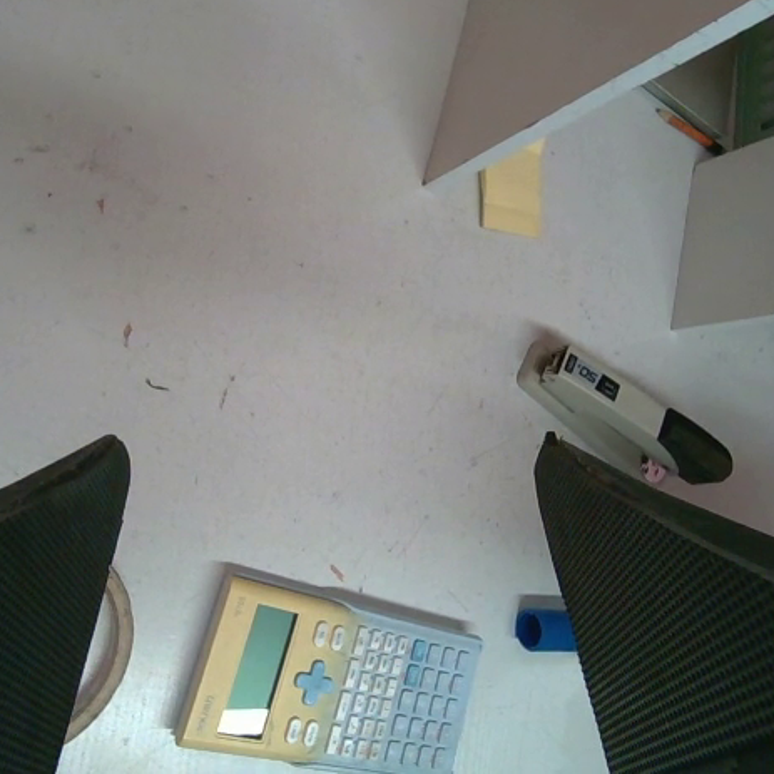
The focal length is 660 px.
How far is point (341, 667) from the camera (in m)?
0.332
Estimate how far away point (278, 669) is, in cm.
31.8
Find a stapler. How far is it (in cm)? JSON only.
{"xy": [641, 435], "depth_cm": 41.6}
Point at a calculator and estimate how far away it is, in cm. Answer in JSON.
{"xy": [310, 677], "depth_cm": 32.4}
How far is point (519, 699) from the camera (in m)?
0.405
